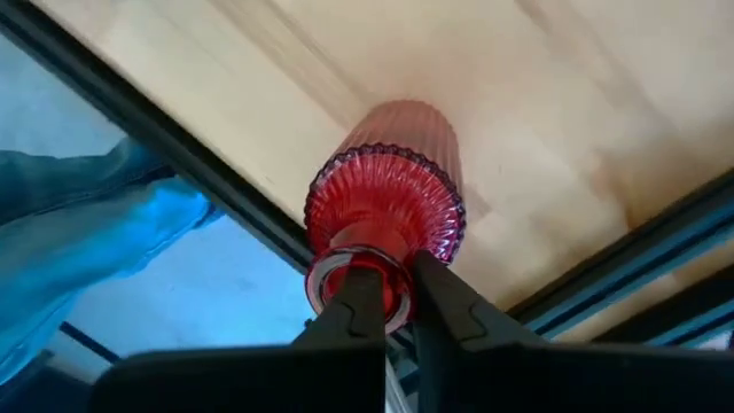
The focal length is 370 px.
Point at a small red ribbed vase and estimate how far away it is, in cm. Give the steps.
Pixel: (384, 188)
Opposite edges: (310, 189), (462, 234)
Apparent span = √((462 - 310)² + (234 - 189)²) = 159 px
Actual span ≈ 5.5 cm
Distance from the camera = focal length · actual span / apparent span = 370 · 5.5 / 159 = 12.8 cm
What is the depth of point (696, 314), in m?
0.213
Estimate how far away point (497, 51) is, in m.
0.187
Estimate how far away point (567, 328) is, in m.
0.233
